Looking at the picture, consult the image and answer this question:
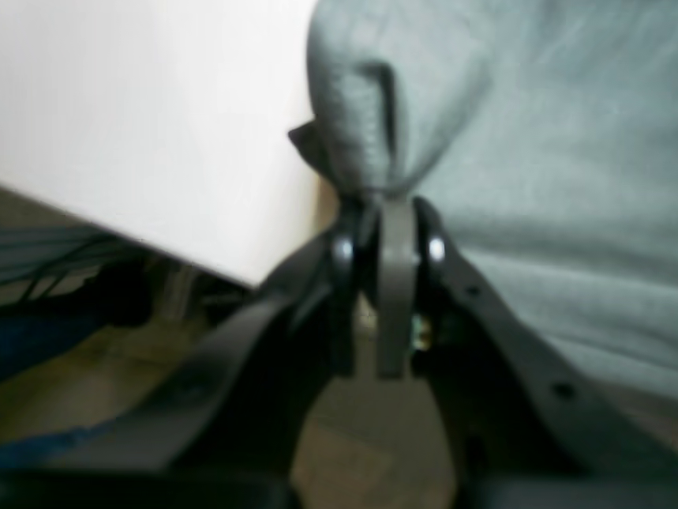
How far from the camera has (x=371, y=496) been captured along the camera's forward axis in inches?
38.73

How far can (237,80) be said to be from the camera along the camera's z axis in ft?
0.669

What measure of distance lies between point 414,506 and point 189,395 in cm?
107.0

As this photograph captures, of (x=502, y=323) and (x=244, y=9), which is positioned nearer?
(x=502, y=323)

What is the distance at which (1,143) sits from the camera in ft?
0.784

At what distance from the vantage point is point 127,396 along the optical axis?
108.5 centimetres

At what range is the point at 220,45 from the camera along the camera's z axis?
0.204m

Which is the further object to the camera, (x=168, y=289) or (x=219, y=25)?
(x=168, y=289)

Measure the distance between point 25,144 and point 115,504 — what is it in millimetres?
255

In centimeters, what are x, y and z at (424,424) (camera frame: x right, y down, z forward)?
(19.3, 38.2, 95.1)

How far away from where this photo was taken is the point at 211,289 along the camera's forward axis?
99.8 cm

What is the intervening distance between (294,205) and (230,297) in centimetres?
82.2

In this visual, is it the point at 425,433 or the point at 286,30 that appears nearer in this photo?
the point at 286,30

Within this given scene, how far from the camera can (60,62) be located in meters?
0.227

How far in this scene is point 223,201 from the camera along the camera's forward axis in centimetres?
21.2

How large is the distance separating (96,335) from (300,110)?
1.098 m

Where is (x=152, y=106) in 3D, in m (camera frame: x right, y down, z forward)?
(-0.090, -0.072, 0.217)

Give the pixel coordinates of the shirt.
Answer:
(653, 159)
